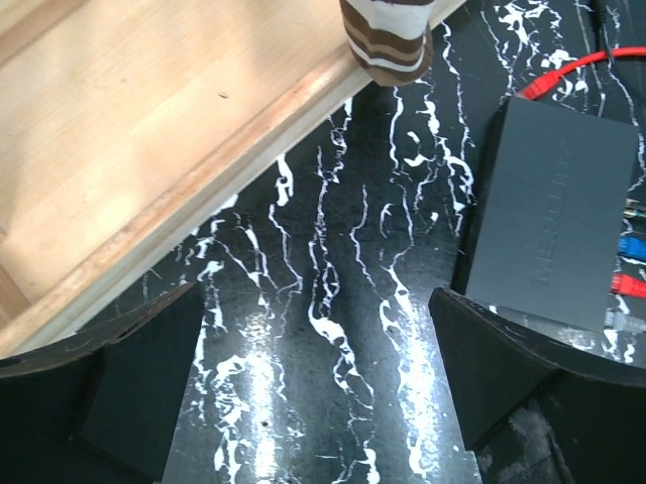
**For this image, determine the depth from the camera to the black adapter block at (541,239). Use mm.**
282 mm

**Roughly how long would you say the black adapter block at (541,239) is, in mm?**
155 mm

